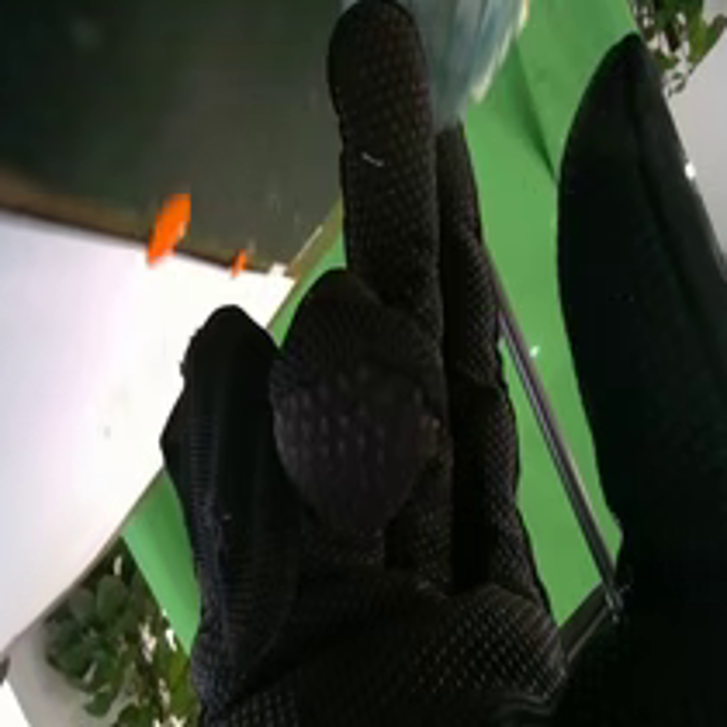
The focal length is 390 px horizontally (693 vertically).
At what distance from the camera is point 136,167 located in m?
0.101

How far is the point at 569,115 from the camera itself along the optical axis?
4.056 ft

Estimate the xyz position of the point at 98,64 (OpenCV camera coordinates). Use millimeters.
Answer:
(-51, -33, 75)

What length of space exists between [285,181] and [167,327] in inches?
2.78

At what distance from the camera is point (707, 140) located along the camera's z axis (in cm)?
304.5

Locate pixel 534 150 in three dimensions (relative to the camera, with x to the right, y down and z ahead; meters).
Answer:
(0.562, -0.394, 1.280)

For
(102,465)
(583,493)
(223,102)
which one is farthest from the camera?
(583,493)

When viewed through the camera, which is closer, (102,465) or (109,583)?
(102,465)

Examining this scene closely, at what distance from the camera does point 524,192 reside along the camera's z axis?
4.248 feet

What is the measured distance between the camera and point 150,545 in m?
1.342

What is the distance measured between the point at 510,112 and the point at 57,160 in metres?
1.386

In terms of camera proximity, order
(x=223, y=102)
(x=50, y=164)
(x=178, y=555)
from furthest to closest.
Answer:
(x=178, y=555) > (x=223, y=102) > (x=50, y=164)

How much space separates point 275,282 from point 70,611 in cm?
289.1

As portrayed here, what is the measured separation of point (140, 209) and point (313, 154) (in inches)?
4.31

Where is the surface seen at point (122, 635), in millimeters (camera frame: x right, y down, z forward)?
(-1542, 979, 2479)

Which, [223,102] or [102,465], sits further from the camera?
[102,465]

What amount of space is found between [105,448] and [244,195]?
0.136 m

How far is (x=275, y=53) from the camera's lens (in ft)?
0.395

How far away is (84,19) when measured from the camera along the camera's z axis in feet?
0.220

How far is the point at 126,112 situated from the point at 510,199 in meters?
1.358

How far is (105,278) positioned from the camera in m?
0.121

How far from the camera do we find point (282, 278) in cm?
34.2

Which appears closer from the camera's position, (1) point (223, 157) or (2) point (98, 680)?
(1) point (223, 157)
